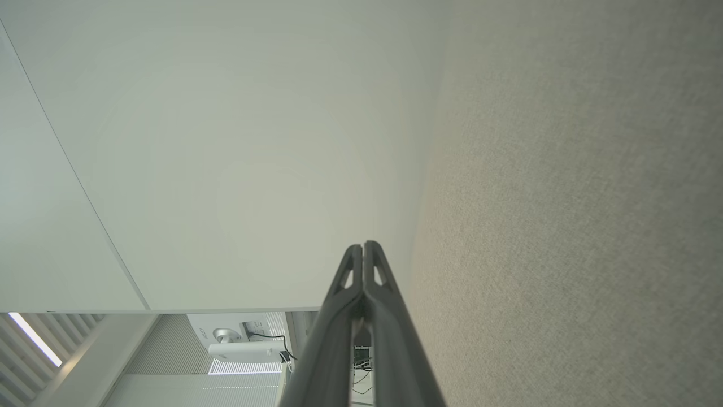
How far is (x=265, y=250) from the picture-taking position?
741mm

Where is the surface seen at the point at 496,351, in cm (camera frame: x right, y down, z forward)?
(11.3, 12.3, 22.9)

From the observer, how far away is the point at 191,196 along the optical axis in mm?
651

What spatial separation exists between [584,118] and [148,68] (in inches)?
26.37

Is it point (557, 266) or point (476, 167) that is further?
point (476, 167)

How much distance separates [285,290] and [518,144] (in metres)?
0.766

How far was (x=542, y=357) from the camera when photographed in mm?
179

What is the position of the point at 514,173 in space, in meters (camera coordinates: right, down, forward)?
(0.115, -0.022, 0.206)

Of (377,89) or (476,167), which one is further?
(377,89)

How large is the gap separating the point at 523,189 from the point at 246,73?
0.524 meters

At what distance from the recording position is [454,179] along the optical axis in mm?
316

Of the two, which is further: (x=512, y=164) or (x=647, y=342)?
(x=512, y=164)

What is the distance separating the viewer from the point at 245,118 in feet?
1.860

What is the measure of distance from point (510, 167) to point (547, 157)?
0.126 feet

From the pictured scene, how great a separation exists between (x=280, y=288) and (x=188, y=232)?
288mm

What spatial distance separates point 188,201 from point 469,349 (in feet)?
2.155

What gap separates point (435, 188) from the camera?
385 mm

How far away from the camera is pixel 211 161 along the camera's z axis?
612mm

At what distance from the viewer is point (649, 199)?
0.115 meters

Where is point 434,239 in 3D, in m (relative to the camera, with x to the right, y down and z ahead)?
(0.100, 0.050, 0.378)

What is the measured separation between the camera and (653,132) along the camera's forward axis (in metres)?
0.113

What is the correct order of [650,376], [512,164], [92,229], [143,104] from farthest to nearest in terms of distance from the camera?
1. [92,229]
2. [143,104]
3. [512,164]
4. [650,376]

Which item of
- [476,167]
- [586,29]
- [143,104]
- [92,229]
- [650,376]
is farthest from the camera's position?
[92,229]
